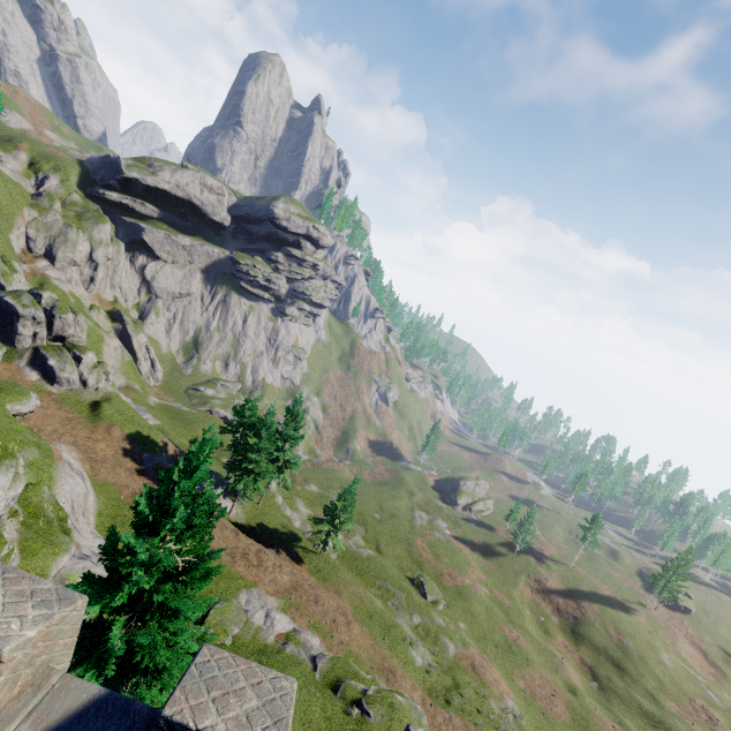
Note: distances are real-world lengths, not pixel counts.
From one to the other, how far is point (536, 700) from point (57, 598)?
178ft

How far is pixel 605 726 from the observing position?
134 ft

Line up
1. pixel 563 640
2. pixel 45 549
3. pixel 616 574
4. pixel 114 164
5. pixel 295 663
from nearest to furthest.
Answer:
pixel 45 549 → pixel 295 663 → pixel 563 640 → pixel 114 164 → pixel 616 574

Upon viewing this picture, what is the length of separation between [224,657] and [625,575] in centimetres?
10117

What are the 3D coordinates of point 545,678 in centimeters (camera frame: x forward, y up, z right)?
(4422, -3756, 2164)

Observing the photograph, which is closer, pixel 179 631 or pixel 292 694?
pixel 292 694

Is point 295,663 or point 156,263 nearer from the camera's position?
point 295,663

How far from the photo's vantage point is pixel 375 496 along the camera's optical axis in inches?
2741

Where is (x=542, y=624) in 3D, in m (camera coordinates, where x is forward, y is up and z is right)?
(58.21, -40.90, 27.95)

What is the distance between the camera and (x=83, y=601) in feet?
15.9

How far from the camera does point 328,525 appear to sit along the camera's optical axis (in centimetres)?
3955

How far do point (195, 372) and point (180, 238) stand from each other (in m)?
27.2

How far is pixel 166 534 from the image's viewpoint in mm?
12434

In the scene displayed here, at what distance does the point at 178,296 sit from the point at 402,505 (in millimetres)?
60403

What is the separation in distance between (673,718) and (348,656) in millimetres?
48020

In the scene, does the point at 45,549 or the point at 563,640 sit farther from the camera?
the point at 563,640

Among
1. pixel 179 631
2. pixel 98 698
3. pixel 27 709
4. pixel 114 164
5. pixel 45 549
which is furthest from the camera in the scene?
pixel 114 164

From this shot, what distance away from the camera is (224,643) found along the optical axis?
76.0 ft

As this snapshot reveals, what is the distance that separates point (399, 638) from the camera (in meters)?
35.7

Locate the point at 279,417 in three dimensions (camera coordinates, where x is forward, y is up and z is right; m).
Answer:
(78.78, -11.27, -18.29)

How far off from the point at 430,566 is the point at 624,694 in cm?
2847

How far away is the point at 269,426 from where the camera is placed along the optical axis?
3802cm

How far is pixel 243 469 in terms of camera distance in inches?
1481
